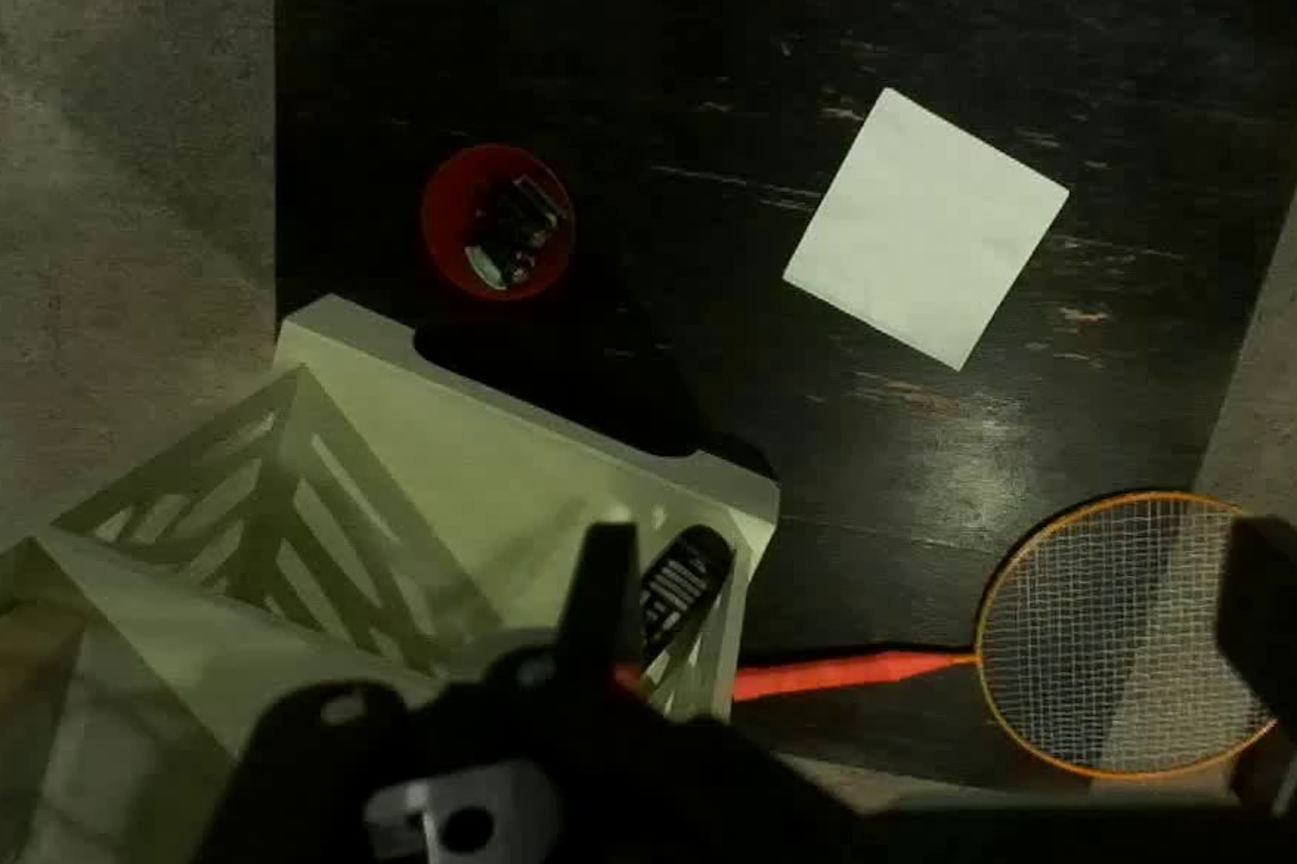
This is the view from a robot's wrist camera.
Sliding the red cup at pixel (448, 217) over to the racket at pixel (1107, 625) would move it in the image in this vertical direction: down.
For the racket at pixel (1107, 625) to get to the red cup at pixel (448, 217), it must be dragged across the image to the left.
